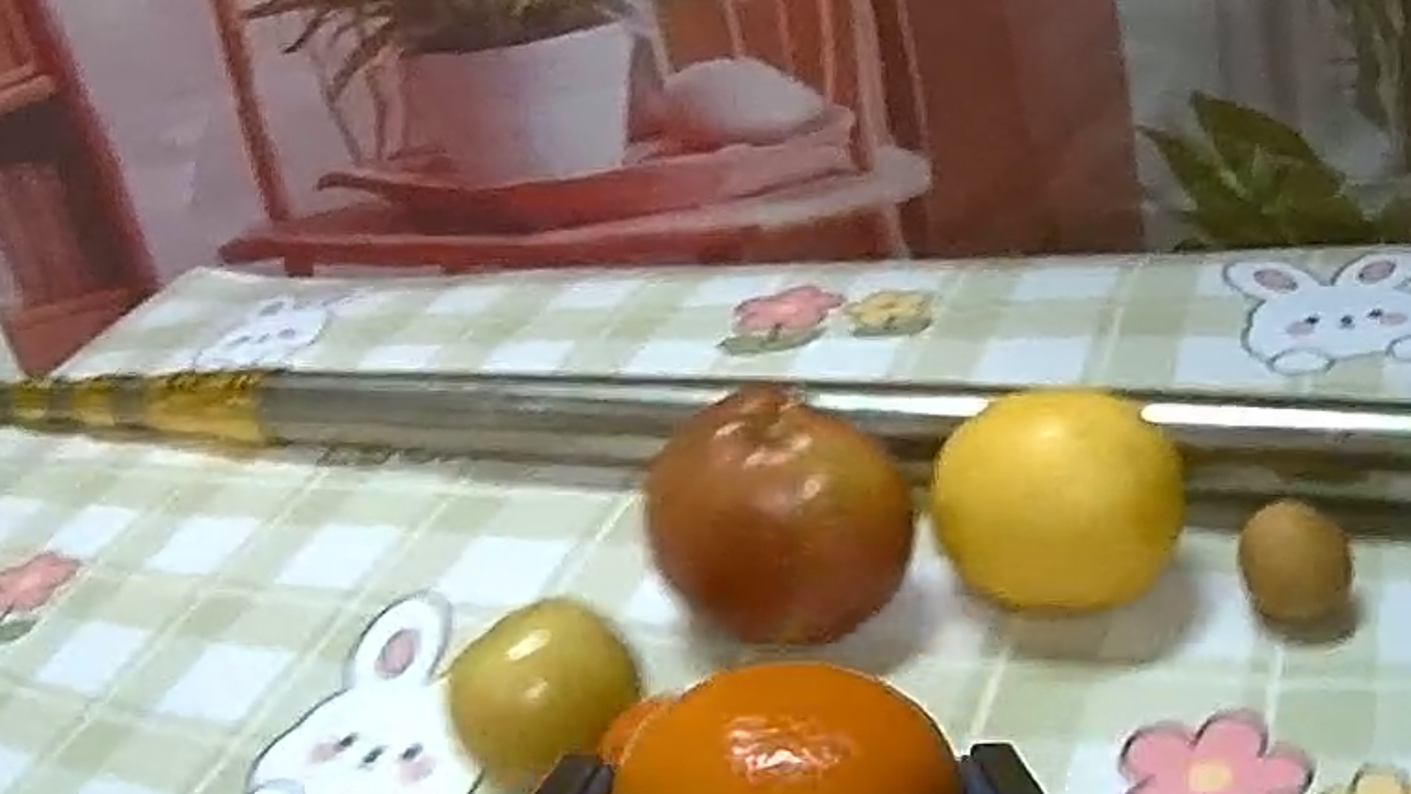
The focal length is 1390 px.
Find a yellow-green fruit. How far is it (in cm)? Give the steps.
Pixel: (534, 696)
Edges: (456, 729), (624, 645)
Size in pixels = sqrt((624 - 456)^2 + (729 - 645)^2) = 188 px
Real size: about 4.2 cm
Distance from the camera = focal length * real size / size in pixels = 1390 * 4.2 / 188 = 31.1 cm
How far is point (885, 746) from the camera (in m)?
0.124
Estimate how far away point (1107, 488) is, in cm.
30.7
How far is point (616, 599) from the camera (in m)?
0.379
